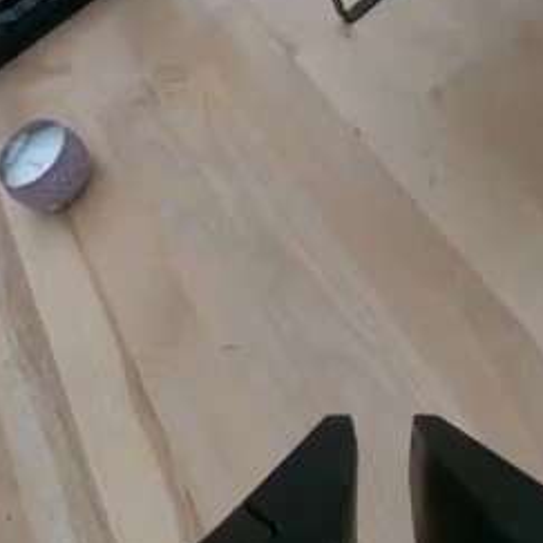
depth from camera for the small speckled bowl
(a) 31.5 cm
(b) 49.0 cm
(c) 20.2 cm
(d) 13.0 cm
(b) 49.0 cm
Give me the width of the small speckled bowl, please.
(a) 65.8 cm
(b) 14.1 cm
(c) 6.5 cm
(d) 30.4 cm
(c) 6.5 cm
